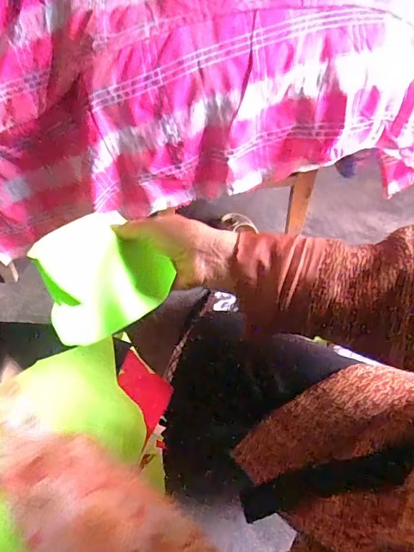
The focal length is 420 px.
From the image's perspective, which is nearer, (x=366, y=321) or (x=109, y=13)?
(x=366, y=321)

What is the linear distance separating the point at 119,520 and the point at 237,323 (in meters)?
0.307

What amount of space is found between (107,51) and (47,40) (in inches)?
5.04

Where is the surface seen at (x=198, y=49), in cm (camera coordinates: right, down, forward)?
(-2.0, -35.7, 71.7)

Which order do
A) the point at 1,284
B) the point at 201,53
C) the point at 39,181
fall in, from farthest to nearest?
the point at 1,284, the point at 39,181, the point at 201,53

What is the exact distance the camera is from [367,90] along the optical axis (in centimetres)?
78.3

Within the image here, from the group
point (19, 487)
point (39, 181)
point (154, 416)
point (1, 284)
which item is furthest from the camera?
point (1, 284)

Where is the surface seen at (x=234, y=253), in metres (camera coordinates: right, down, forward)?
(0.023, -0.019, 0.399)

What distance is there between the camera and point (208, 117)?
780 millimetres

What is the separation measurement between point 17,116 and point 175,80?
318 mm

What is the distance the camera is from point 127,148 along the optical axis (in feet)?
2.652

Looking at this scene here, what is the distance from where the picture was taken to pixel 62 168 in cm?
90.8

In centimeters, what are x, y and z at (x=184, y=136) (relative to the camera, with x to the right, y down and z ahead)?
(-4.7, -25.0, 79.9)

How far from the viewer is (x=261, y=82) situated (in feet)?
2.460

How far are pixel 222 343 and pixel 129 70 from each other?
19.63 inches

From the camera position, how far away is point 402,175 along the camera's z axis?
3.180 feet

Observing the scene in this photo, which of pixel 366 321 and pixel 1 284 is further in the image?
pixel 1 284

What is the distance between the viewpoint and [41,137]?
2.778ft

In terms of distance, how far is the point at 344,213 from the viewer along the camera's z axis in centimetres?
128.5

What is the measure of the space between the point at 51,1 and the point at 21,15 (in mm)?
60

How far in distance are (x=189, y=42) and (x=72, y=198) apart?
419mm

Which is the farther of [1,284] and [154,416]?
[1,284]

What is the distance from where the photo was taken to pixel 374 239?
133.3 cm
